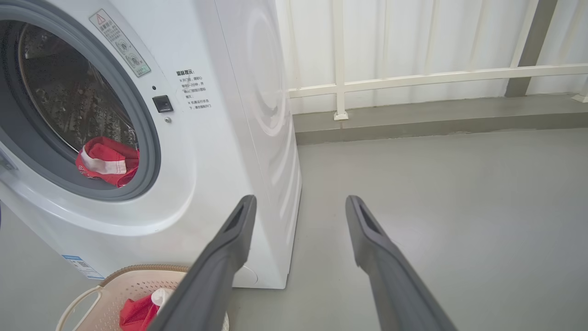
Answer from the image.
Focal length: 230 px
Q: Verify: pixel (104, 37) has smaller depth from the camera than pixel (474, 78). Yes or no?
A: Yes
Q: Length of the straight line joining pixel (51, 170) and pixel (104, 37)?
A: 32.9 centimetres
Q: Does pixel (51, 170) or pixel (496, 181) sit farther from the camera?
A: Pixel (496, 181)
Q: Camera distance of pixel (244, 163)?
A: 33.6 centimetres
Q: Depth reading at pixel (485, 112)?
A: 104.1 centimetres
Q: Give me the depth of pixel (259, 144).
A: 39.9 centimetres
